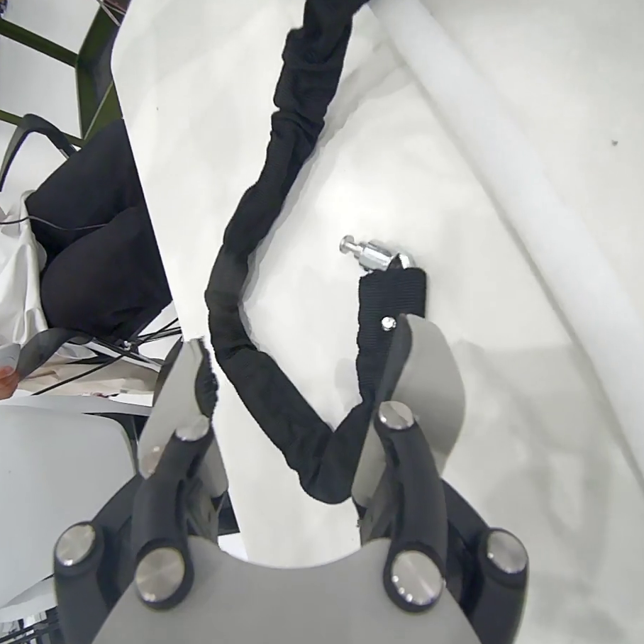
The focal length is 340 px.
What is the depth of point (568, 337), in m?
0.133
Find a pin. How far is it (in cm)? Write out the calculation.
Pixel: (368, 256)
Endpoints: (339, 248), (412, 267)
Apparent size = sqrt((412 - 339)^2 + (267 - 248)^2) = 75 px
Physical size ≈ 4.3 cm
Depth = focal length * physical size / apparent size = 340 * 4.3 / 75 = 19.5 cm
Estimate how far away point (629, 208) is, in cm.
9.3
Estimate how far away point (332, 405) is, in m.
0.214
